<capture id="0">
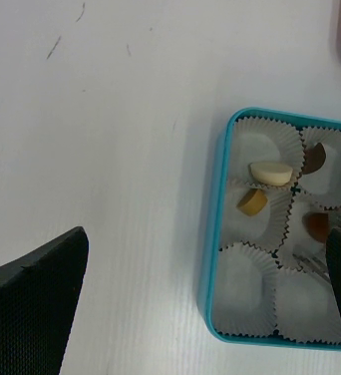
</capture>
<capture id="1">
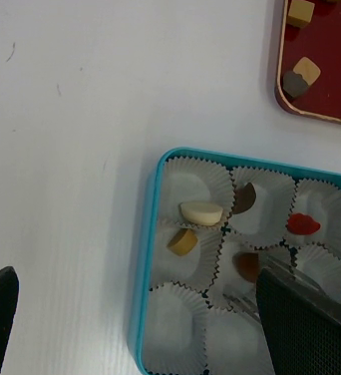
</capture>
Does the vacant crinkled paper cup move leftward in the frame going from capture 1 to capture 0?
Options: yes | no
no
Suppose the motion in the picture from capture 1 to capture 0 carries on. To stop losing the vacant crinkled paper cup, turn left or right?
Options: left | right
right
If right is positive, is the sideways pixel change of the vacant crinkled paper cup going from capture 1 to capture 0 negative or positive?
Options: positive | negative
positive
